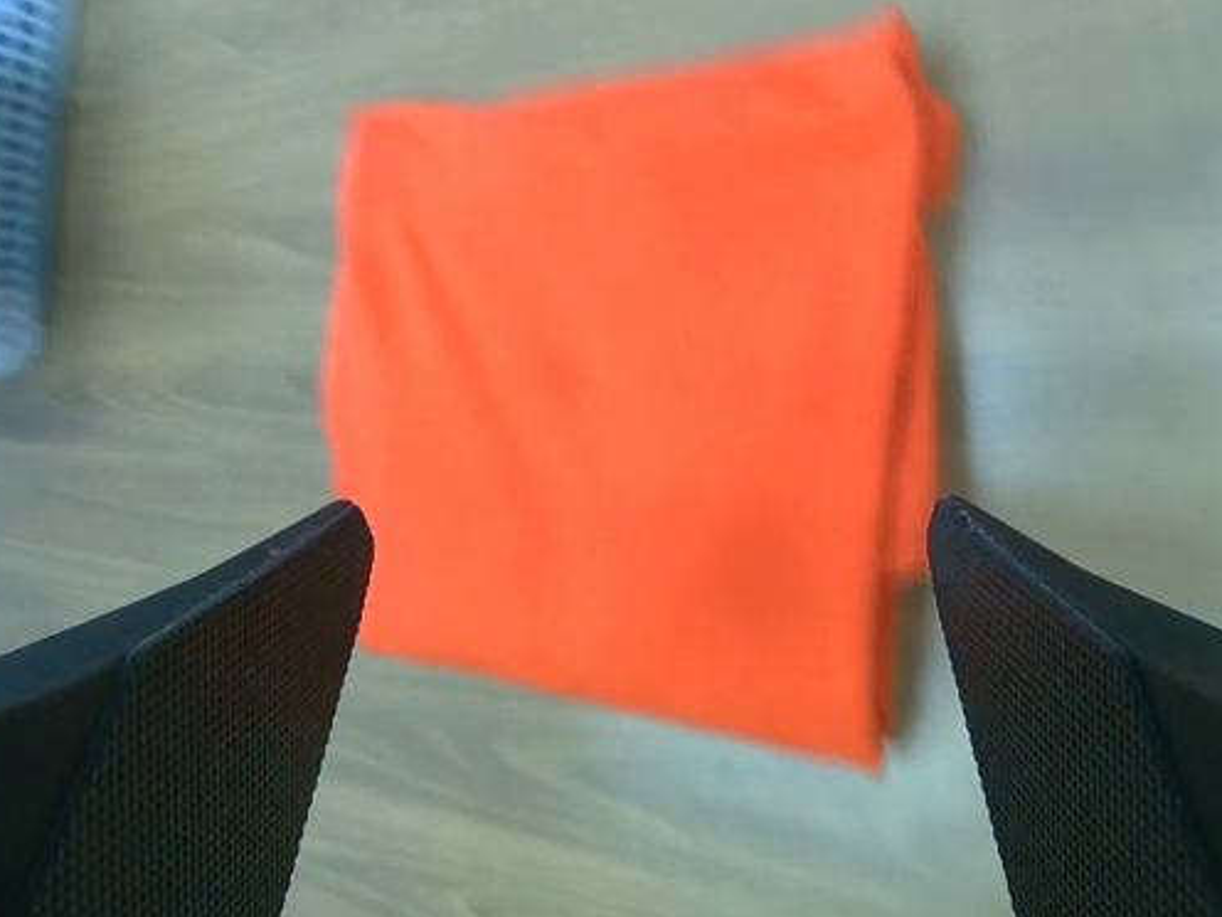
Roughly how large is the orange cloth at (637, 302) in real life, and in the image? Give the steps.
Actual span ≈ 21.6 cm
Edge pixels: (612, 702), (652, 75)
Apparent span = √((652 - 612)² + (702 - 75)²) = 628 px
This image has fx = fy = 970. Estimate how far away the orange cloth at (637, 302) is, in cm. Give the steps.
Distance from the camera = focal length · actual span / apparent span = 970 · 21.6 / 628 = 33.4 cm
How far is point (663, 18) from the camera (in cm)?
35.3
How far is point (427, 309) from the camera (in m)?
0.37
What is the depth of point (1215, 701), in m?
0.07
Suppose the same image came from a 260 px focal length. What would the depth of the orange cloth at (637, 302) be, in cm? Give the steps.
Distance from the camera = focal length · actual span / apparent span = 260 · 21.6 / 628 = 8.9 cm
